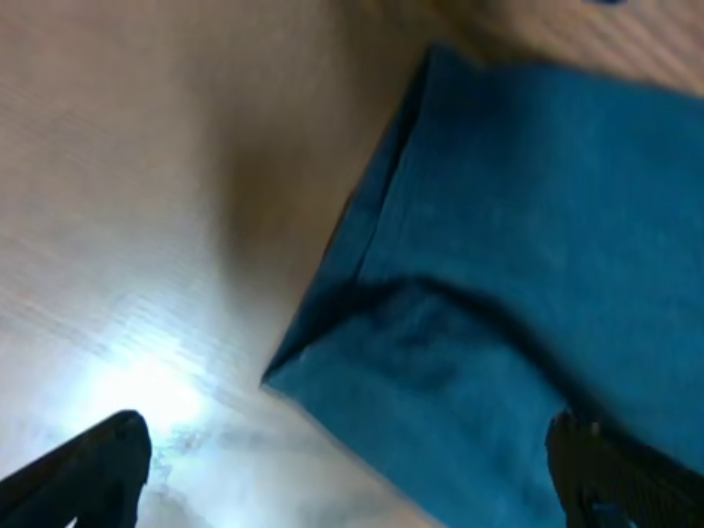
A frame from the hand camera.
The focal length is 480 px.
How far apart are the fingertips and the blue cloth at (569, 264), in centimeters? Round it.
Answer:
Around 18 cm.
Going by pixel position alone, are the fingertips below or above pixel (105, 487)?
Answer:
Above.
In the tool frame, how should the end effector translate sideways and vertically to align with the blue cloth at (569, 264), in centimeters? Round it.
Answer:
Right 11 cm, then down 3 cm.
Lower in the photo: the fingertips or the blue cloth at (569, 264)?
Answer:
The fingertips.
